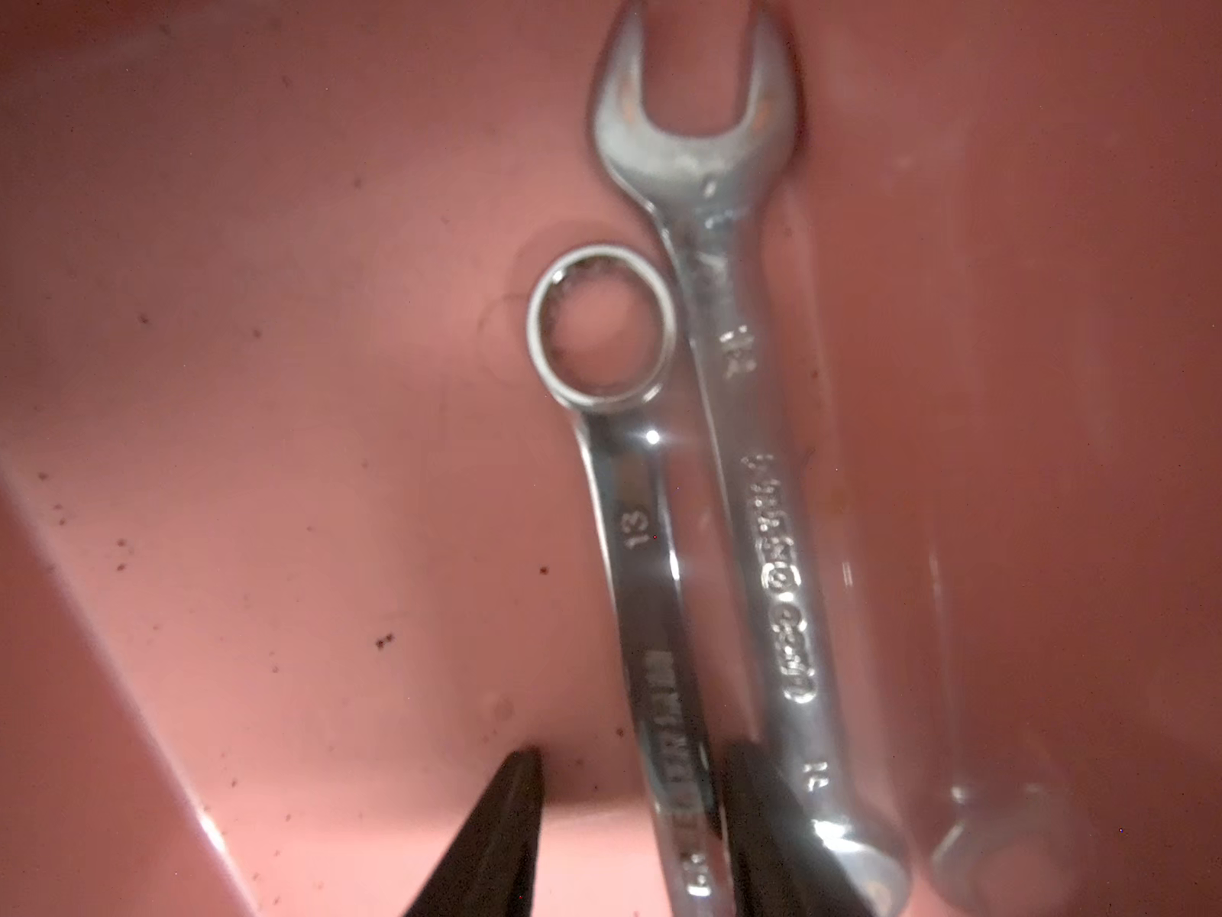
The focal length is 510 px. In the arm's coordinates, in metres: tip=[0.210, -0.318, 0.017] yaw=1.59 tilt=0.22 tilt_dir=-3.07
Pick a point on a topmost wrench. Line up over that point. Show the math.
Topmost wrench: at (701, 183)
Where the gripper would land: (640, 755)
Gap right in the image ≈ 0.009 m
Gap up in the image ≈ 0.090 m
Image right, in the arm's axes = (cos(yaw), sin(yaw)) = (cos(1.59), sin(1.59)) = (-0.019, 1.000)
Image up, in the arm's axes = (-sin(yaw), cos(yaw)) = (-1.000, -0.019)
Move = gap right * image right + gap up * image up = 0.009 * (-0.019, 1.000) + 0.090 * (-1.000, -0.019) = (-0.090, 0.007) m
Target = tip + move = (0.210, -0.318) + (-0.090, 0.007) = (0.120, -0.311) m
Length of the move = sqrt((-0.090)^2 + 0.007^2) = 0.090 m
Lined up before moving (within 0.02 m)? 0.090 >= 0.02, so no
